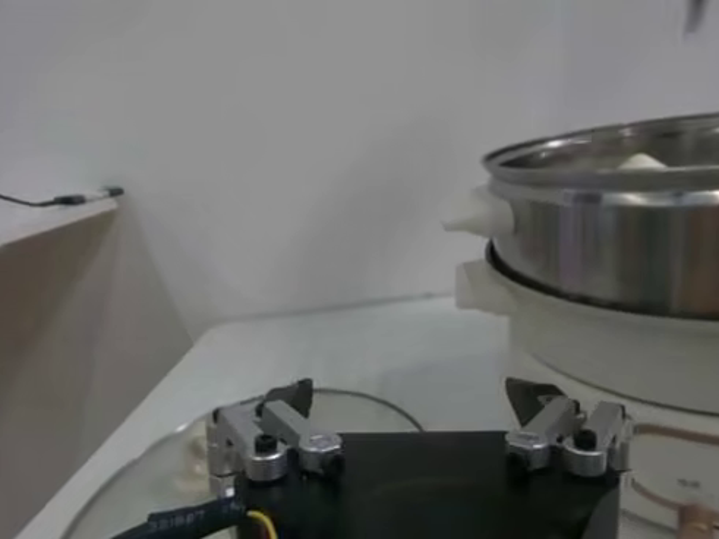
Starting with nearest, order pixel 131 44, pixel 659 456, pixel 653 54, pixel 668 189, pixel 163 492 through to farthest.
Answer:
pixel 668 189
pixel 659 456
pixel 163 492
pixel 653 54
pixel 131 44

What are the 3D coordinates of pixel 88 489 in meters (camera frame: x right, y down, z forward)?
(-0.232, 0.189, 0.420)

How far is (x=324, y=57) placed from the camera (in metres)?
0.614

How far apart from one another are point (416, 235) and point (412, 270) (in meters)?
0.052

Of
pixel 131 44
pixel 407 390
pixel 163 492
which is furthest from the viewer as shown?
pixel 131 44

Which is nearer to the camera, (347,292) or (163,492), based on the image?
(163,492)

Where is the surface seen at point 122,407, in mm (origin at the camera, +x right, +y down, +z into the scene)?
(-393, 230, 813)

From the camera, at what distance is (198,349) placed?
66.4cm

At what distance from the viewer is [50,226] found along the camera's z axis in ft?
1.896

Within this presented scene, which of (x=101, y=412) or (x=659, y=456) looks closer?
(x=659, y=456)

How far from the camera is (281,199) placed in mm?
677

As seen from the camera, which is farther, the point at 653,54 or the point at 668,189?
the point at 653,54

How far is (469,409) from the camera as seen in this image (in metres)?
0.430

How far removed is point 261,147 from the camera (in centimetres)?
65.7

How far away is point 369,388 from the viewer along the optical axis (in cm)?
49.2

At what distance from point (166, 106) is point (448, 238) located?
42.0cm

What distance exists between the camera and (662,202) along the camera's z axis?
210mm

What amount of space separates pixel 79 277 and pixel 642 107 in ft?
2.711

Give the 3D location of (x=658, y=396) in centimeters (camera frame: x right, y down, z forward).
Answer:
(15.7, 6.6, 24.2)

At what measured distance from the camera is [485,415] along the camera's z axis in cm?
41.9

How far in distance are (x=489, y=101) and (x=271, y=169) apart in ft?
0.992

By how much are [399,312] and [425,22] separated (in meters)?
0.372

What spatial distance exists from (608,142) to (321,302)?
44.3 cm
